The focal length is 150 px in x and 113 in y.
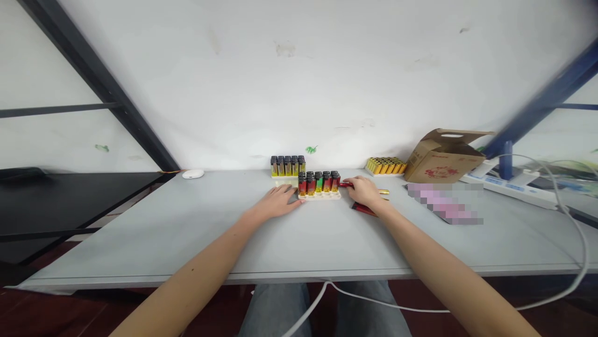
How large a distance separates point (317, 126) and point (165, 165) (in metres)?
0.563

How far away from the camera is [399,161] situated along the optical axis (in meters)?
0.516

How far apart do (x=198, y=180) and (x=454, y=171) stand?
811mm

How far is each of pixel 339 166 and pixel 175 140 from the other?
585 mm

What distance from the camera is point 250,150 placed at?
508 mm

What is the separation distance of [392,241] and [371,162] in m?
0.341

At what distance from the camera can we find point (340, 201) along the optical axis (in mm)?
400

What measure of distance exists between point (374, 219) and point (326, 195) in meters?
0.137

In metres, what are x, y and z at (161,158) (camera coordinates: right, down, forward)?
(-0.476, -0.048, 0.504)

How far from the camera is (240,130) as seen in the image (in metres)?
0.464

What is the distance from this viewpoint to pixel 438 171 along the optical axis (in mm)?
449

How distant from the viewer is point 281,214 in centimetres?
34.1

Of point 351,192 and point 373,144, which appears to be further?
point 373,144

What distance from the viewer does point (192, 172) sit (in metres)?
0.519

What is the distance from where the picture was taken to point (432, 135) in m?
0.443

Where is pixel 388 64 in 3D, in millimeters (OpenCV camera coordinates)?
(205, -326, 352)

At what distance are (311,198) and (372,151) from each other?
1.069 ft

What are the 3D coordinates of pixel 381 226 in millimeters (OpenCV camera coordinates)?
(172, 167, 324)

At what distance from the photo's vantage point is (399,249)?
0.273 metres
